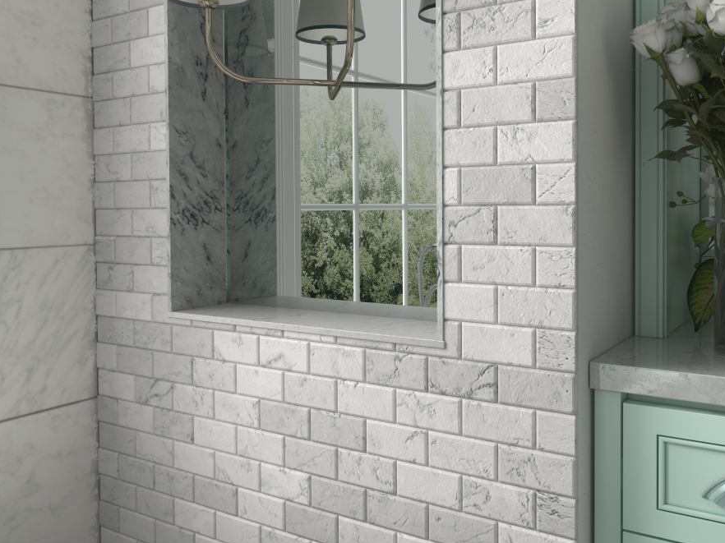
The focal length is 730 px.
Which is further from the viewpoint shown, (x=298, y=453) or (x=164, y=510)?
(x=164, y=510)

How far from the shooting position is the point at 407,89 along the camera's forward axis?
4.92ft

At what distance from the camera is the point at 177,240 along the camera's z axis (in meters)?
1.68

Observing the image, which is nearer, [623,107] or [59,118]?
[623,107]

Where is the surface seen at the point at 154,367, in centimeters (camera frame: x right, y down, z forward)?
(-49, 23, 172)

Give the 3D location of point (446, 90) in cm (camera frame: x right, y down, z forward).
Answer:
(15, -32, 126)

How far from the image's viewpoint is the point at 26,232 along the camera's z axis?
5.46 feet

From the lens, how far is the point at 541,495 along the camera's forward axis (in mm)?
1218

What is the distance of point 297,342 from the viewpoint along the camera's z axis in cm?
148

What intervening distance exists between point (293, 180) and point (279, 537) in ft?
2.54

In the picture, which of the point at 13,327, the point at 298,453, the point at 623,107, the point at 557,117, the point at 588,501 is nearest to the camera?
the point at 557,117

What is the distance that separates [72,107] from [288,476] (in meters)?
1.01

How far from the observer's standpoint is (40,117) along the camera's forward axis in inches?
65.9

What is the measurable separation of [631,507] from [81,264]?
133 centimetres

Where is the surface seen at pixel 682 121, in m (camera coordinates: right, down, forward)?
(0.57, -0.26, 1.28)

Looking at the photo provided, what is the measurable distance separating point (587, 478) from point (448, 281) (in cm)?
40

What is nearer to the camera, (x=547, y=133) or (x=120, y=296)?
(x=547, y=133)

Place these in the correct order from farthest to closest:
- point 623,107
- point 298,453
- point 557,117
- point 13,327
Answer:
point 13,327
point 298,453
point 623,107
point 557,117

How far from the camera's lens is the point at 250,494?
1.58 metres

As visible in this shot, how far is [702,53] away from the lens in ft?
3.85

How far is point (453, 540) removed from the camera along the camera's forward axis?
1.31m

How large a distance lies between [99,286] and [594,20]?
1.30 metres

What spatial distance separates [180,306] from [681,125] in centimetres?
112
